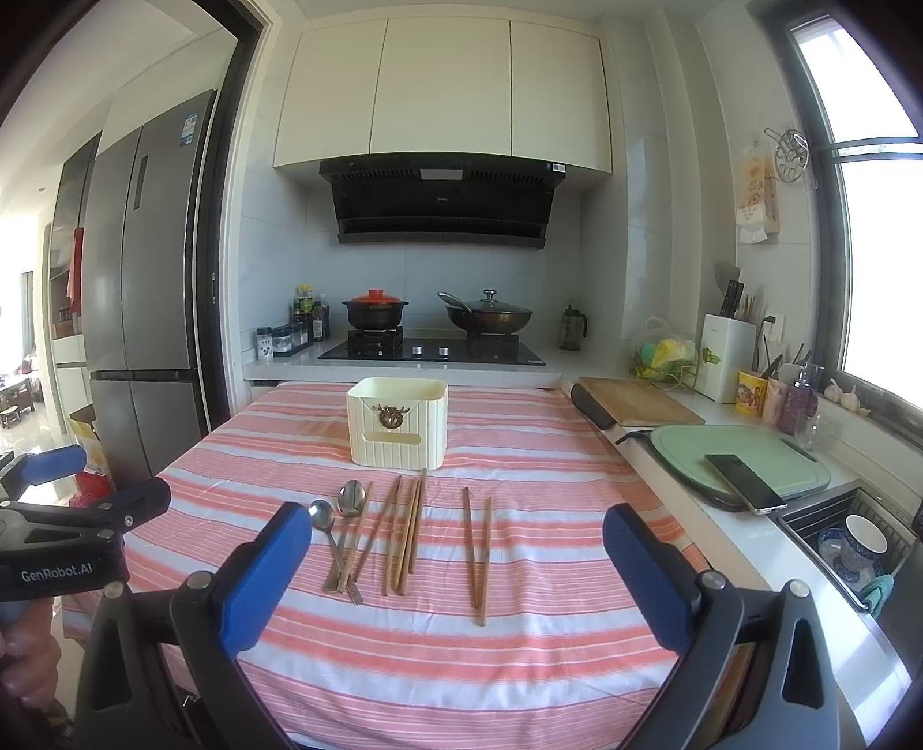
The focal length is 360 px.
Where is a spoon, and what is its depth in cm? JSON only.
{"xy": [322, 511], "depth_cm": 42.7}
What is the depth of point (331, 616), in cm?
28.6
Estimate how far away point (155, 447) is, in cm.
105.7
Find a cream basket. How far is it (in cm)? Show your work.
Position in the image: (398, 417)
Endpoints: (348, 421), (446, 425)
Apparent span = √((446 - 348)² + (425 - 421)²) = 98 px
Real span ≈ 16.3 cm
Depth = focal length × real span / apparent span = 360 × 16.3 / 98 = 59.9 cm
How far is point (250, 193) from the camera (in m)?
0.893
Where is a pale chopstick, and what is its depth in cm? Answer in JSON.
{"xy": [488, 522], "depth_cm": 45.5}
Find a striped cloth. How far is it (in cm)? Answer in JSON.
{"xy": [565, 665], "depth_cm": 24.0}
